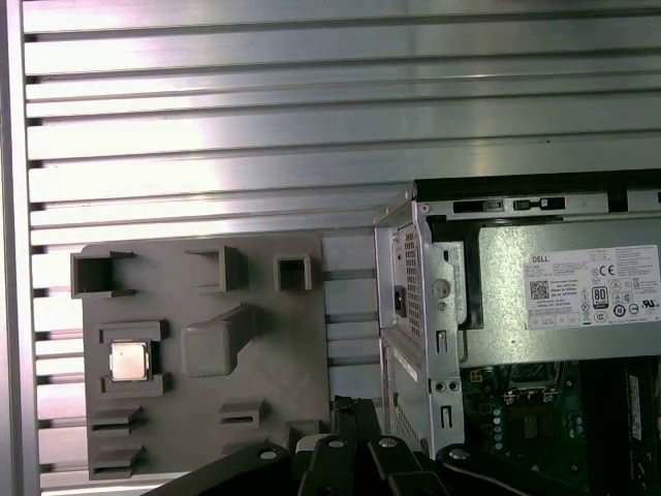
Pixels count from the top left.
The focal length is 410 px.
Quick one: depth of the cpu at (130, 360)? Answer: 13.9 in
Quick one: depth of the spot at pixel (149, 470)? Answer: 14.3 in
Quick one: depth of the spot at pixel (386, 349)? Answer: 13.2 in
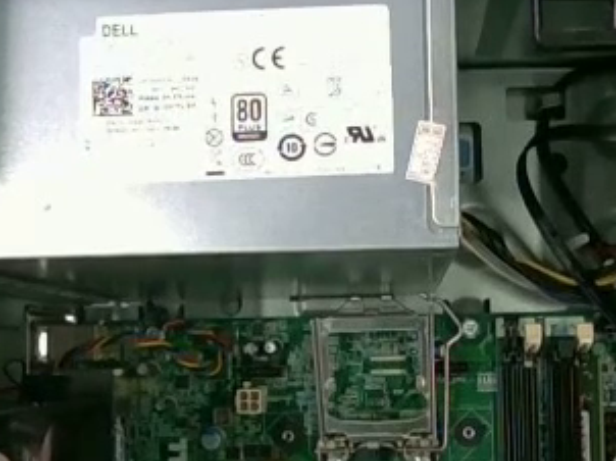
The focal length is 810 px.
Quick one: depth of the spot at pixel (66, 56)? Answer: 8.4 in
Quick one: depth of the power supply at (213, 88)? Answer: 8.2 in
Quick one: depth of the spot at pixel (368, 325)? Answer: 13.2 in
